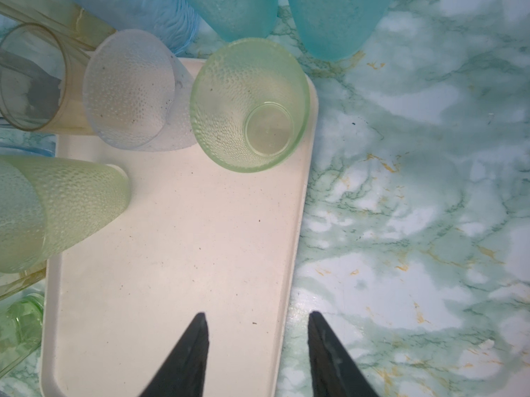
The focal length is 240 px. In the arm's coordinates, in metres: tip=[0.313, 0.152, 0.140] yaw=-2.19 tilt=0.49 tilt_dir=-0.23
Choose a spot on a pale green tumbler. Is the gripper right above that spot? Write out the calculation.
Pale green tumbler: pixel (39, 203)
Going straight down, the gripper lands at: (281, 246)
Offset right in the image ~ -0.154 m
Offset up in the image ~ 0.042 m
Image right, in the arm's axes = (cos(yaw), sin(yaw)) = (cos(-2.19), sin(-2.19)) = (-0.580, -0.814)
Image up, in the arm's axes = (-sin(yaw), cos(yaw)) = (0.814, -0.580)
Move = offset right * image right + offset up * image up = -0.154 * (-0.580, -0.814) + 0.042 * (0.814, -0.580) = (0.124, 0.101) m
New position = tip + move = (0.313, 0.152) + (0.124, 0.101) = (0.437, 0.253) m
Distance to move = sqrt(0.124**2 + 0.101**2) = 0.160 m
Lined up (within 0.02 m)? 0.160 >= 0.02, so no
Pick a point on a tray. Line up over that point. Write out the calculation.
Tray: pixel (196, 250)
Going straight down, the gripper lands at: (281, 246)
Offset right in the image ~ -0.085 m
Offset up in the image ~ -0.008 m
Image right, in the arm's axes = (cos(yaw), sin(yaw)) = (cos(-2.19), sin(-2.19)) = (-0.580, -0.814)
Image up, in the arm's axes = (-sin(yaw), cos(yaw)) = (0.814, -0.580)
Move = offset right * image right + offset up * image up = -0.085 * (-0.580, -0.814) + (-0.008) * (0.814, -0.580) = (0.043, 0.074) m
New position = tip + move = (0.313, 0.152) + (0.043, 0.074) = (0.356, 0.226) m
Distance to move = sqrt(0.043**2 + 0.074**2) = 0.086 m
Lined up to begin with (within 0.02 m)? 0.086 >= 0.02, so no
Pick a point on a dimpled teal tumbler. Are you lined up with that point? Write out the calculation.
Dimpled teal tumbler: pixel (337, 14)
Going straight down, the gripper lands at: (281, 246)
Offset right in the image ~ 0.039 m
Offset up in the image ~ 0.144 m
Image right, in the arm's axes = (cos(yaw), sin(yaw)) = (cos(-2.19), sin(-2.19)) = (-0.580, -0.814)
Image up, in the arm's axes = (-sin(yaw), cos(yaw)) = (0.814, -0.580)
Move = offset right * image right + offset up * image up = 0.039 * (-0.580, -0.814) + 0.144 * (0.814, -0.580) = (0.095, -0.115) m
New position = tip + move = (0.313, 0.152) + (0.095, -0.115) = (0.408, 0.037) m
Distance to move = sqrt(0.095**2 + (-0.115)**2) = 0.149 m
Lined up (within 0.02 m)? 0.149 >= 0.02, so no
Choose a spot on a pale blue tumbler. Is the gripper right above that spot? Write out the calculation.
Pale blue tumbler: pixel (150, 8)
Going straight down, the gripper lands at: (281, 246)
Offset right in the image ~ -0.090 m
Offset up in the image ~ 0.175 m
Image right, in the arm's axes = (cos(yaw), sin(yaw)) = (cos(-2.19), sin(-2.19)) = (-0.580, -0.814)
Image up, in the arm's axes = (-sin(yaw), cos(yaw)) = (0.814, -0.580)
Move = offset right * image right + offset up * image up = -0.090 * (-0.580, -0.814) + 0.175 * (0.814, -0.580) = (0.195, -0.028) m
New position = tip + move = (0.313, 0.152) + (0.195, -0.028) = (0.508, 0.124) m
Distance to move = sqrt(0.195**2 + (-0.028)**2) = 0.197 m
Lined up (within 0.02 m)? 0.197 >= 0.02, so no
